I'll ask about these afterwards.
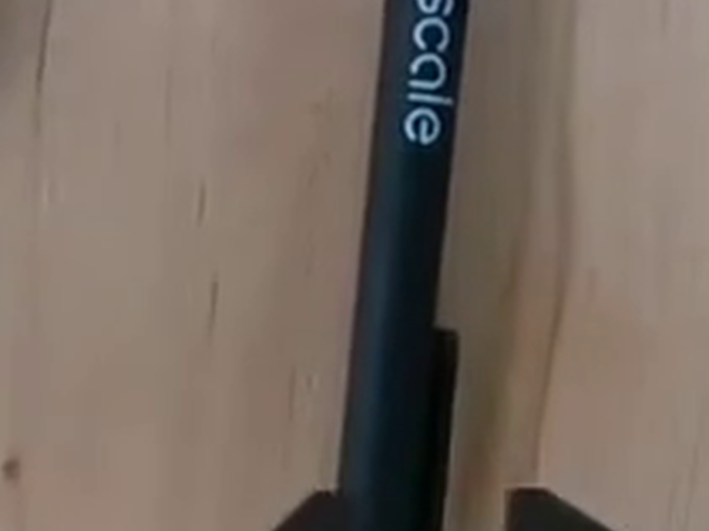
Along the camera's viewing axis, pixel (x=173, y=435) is fourteen centimetres out.
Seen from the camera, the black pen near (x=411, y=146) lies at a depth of twelve centimetres.
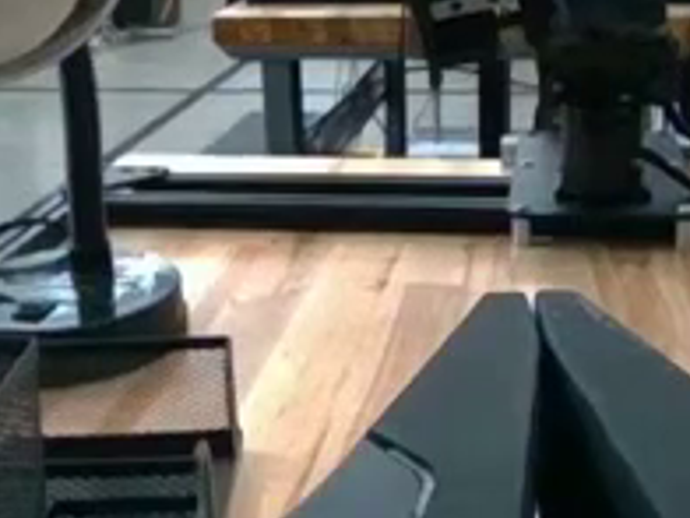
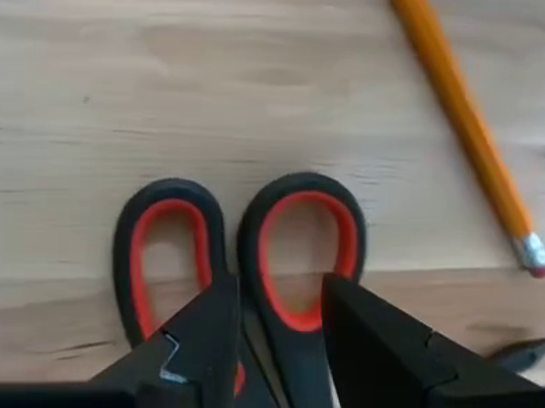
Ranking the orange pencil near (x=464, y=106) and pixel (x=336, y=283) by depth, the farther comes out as the orange pencil near (x=464, y=106).
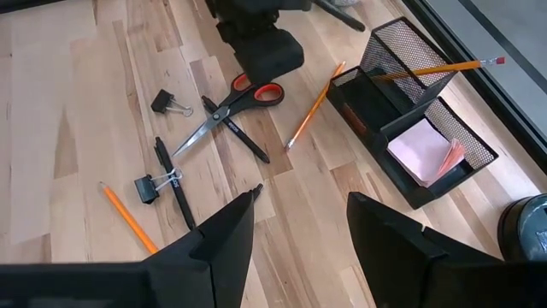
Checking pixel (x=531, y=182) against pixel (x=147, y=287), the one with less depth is pixel (x=147, y=287).
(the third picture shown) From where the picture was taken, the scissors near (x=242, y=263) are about thirteen centimetres away.
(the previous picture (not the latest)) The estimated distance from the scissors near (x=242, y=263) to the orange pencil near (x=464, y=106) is eight centimetres.
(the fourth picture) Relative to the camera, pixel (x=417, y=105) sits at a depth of thirty-four centimetres.
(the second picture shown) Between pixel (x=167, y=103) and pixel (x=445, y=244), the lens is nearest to pixel (x=445, y=244).
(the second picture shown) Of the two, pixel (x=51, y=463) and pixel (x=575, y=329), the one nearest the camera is pixel (x=575, y=329).
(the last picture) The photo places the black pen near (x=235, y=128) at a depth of thirty-eight centimetres.
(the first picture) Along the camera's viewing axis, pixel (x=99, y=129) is thirteen centimetres out.
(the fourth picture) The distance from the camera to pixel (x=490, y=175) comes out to thirty-seven centimetres.
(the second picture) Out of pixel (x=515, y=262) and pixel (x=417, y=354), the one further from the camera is pixel (x=515, y=262).
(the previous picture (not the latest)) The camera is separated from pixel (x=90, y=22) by eleven centimetres.
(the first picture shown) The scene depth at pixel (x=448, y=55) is twelve centimetres.
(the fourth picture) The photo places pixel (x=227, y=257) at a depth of seven centimetres.
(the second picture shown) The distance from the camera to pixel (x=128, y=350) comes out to fifty-nine centimetres.
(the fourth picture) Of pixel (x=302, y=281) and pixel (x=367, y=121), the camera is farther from pixel (x=367, y=121).
